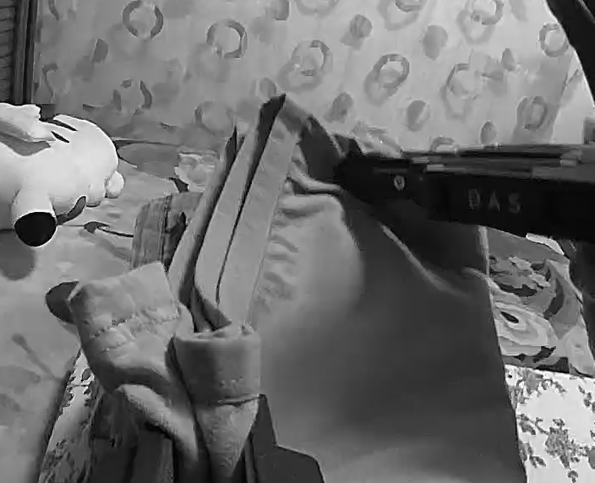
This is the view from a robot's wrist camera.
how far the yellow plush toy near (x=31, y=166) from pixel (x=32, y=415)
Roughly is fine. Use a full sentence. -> Between the yellow plush toy near (x=31, y=166) and pixel (x=32, y=415), the distance is 0.4 m.
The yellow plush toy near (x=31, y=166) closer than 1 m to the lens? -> Yes.
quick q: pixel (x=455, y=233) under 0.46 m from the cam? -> Yes.
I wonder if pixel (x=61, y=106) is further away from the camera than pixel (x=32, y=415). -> Yes.
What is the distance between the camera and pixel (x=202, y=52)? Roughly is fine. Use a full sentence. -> Pixel (x=202, y=52) appears at a camera distance of 1.9 m.
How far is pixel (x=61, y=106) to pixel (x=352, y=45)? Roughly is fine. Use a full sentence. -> Between pixel (x=61, y=106) and pixel (x=352, y=45), the distance is 1.2 m.
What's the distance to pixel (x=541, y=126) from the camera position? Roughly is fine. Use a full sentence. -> Pixel (x=541, y=126) appears at a camera distance of 2.0 m.
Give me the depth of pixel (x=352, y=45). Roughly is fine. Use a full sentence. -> The camera depth at pixel (x=352, y=45) is 1.9 m.
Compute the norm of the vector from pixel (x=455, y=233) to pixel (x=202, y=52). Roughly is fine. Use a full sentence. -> The direct distance between pixel (x=455, y=233) and pixel (x=202, y=52) works out to 1.8 m.
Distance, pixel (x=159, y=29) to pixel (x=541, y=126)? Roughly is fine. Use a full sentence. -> The distance separating pixel (x=159, y=29) and pixel (x=541, y=126) is roughly 1.6 m.
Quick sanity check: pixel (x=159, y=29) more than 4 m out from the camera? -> No.
